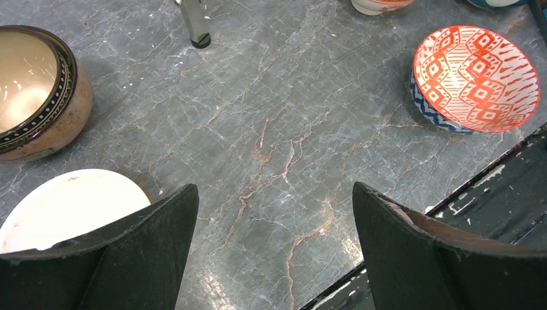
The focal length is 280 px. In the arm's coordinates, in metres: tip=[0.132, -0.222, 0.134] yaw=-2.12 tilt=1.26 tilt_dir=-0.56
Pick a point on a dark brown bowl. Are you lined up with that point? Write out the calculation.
Dark brown bowl: at (32, 90)
Where the gripper would land if lowered vertically: (270, 223)
Offset right in the picture ≈ -0.223 m
Offset up in the picture ≈ 0.115 m
Picture right, in the arm's axes = (cos(yaw), sin(yaw)) = (cos(-2.12), sin(-2.12)) = (-0.522, -0.853)
Picture up, in the arm's axes = (-sin(yaw), cos(yaw)) = (0.853, -0.522)
Move = offset right × picture right + offset up × picture up = -0.223 × (-0.522, -0.853) + 0.115 × (0.853, -0.522) = (0.215, 0.130) m
Goal = tip + move = (0.132, -0.222) + (0.215, 0.130) = (0.347, -0.092) m
Distance to move = √(0.215² + 0.130²) = 0.251 m
Lined up (within 0.02 m)? 0.251 ≥ 0.02, so no
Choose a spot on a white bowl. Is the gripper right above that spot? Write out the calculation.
White bowl: at (71, 200)
Where the gripper would land if lowered vertically: (270, 223)
Offset right in the picture ≈ -0.162 m
Offset up in the picture ≈ 0.012 m
Picture right, in the arm's axes = (cos(yaw), sin(yaw)) = (cos(-2.12), sin(-2.12)) = (-0.522, -0.853)
Picture up, in the arm's axes = (-sin(yaw), cos(yaw)) = (0.853, -0.522)
Move = offset right × picture right + offset up × picture up = -0.162 × (-0.522, -0.853) + 0.012 × (0.853, -0.522) = (0.095, 0.132) m
Goal = tip + move = (0.132, -0.222) + (0.095, 0.132) = (0.227, -0.090) m
Distance to move = √(0.095² + 0.132²) = 0.163 m
Lined up (within 0.02 m)? 0.163 ≥ 0.02, so no
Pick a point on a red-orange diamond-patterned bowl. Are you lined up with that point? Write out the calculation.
Red-orange diamond-patterned bowl: at (477, 77)
Where the gripper would land if lowered vertically: (270, 223)
Offset right in the picture ≈ 0.226 m
Offset up in the picture ≈ 0.150 m
Picture right, in the arm's axes = (cos(yaw), sin(yaw)) = (cos(-2.12), sin(-2.12)) = (-0.522, -0.853)
Picture up, in the arm's axes = (-sin(yaw), cos(yaw)) = (0.853, -0.522)
Move = offset right × picture right + offset up × picture up = 0.226 × (-0.522, -0.853) + 0.150 × (0.853, -0.522) = (0.010, -0.271) m
Goal = tip + move = (0.132, -0.222) + (0.010, -0.271) = (0.142, -0.493) m
Distance to move = √(0.010² + (-0.271)²) = 0.271 m
Lined up (within 0.02 m)? 0.271 ≥ 0.02, so no
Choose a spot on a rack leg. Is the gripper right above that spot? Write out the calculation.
Rack leg: at (195, 22)
Where the gripper would land if lowered vertically: (270, 223)
Offset right in the picture ≈ -0.083 m
Offset up in the picture ≈ 0.208 m
Picture right, in the arm's axes = (cos(yaw), sin(yaw)) = (cos(-2.12), sin(-2.12)) = (-0.522, -0.853)
Picture up, in the arm's axes = (-sin(yaw), cos(yaw)) = (0.853, -0.522)
Move = offset right × picture right + offset up × picture up = -0.083 × (-0.522, -0.853) + 0.208 × (0.853, -0.522) = (0.221, -0.038) m
Goal = tip + move = (0.132, -0.222) + (0.221, -0.038) = (0.353, -0.260) m
Distance to move = √(0.221² + (-0.038)²) = 0.224 m
Lined up (within 0.02 m)? 0.224 ≥ 0.02, so no
